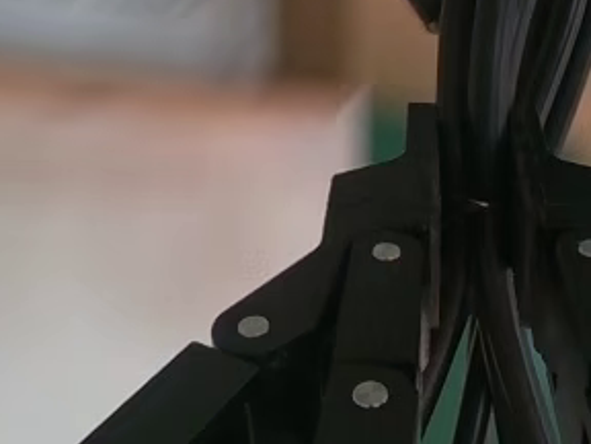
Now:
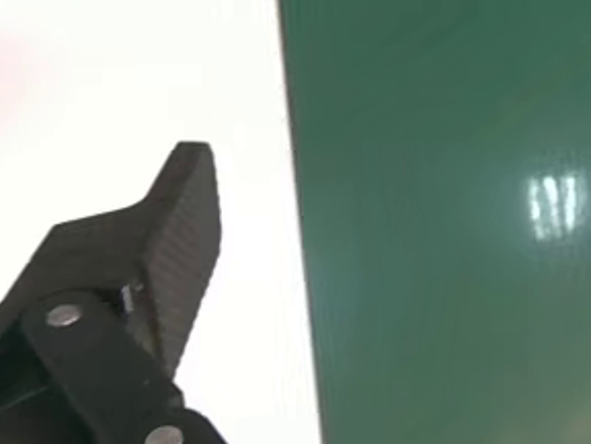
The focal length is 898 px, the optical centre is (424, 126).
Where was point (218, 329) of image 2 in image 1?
out of view
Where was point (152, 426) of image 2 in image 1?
on the gripper
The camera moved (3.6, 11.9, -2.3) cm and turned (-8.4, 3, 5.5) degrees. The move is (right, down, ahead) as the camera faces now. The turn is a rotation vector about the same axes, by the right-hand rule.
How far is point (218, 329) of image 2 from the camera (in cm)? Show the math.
Match in image 1: out of view, so can't triangulate
Estimated depth ≈ 36.8 cm
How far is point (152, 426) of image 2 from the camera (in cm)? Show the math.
Match in image 1: it moves with the camera, so can't triangulate
Estimated depth ≈ 8.7 cm
